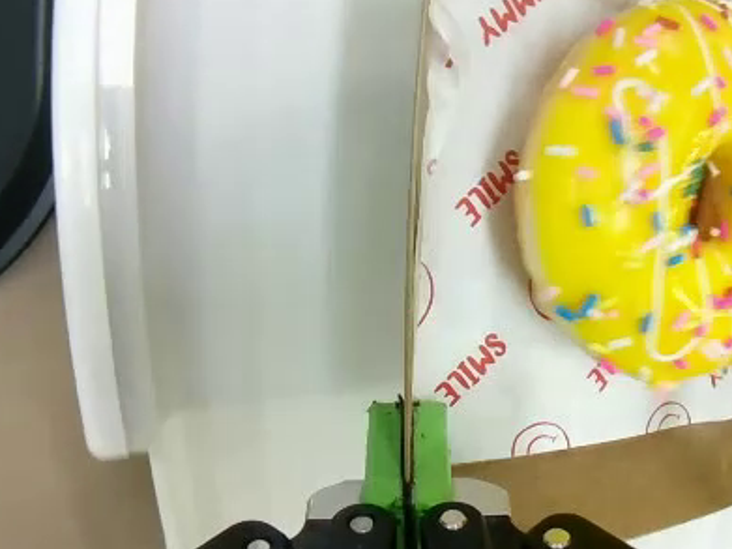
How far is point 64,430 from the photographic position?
0.583ft

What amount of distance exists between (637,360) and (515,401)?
3.5cm

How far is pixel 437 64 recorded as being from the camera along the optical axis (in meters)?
0.137

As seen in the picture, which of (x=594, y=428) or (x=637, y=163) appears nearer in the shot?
(x=637, y=163)

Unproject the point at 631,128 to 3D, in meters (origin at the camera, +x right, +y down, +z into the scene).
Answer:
(0.049, -0.027, 0.116)

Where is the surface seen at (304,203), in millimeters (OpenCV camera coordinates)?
(-16, -19, 177)

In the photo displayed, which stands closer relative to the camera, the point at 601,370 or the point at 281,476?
the point at 601,370

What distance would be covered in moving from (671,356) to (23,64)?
16.8cm

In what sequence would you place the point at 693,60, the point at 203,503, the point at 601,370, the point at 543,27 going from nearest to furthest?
the point at 693,60, the point at 543,27, the point at 601,370, the point at 203,503

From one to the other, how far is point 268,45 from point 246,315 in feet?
0.232

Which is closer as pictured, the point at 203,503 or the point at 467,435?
the point at 467,435

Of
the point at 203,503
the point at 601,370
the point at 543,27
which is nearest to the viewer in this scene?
the point at 543,27

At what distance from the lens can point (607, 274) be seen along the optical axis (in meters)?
0.123

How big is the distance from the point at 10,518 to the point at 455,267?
153mm

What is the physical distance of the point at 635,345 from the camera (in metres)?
0.131

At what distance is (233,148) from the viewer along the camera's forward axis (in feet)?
0.548

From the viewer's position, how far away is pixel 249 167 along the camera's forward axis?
0.170 m

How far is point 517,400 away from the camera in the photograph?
15.9 cm

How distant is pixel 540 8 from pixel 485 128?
31mm

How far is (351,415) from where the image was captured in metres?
0.198

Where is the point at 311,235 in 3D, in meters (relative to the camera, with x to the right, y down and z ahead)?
(-0.015, -0.010, 0.180)

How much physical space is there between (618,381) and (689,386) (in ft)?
0.087

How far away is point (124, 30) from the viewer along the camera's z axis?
0.137m
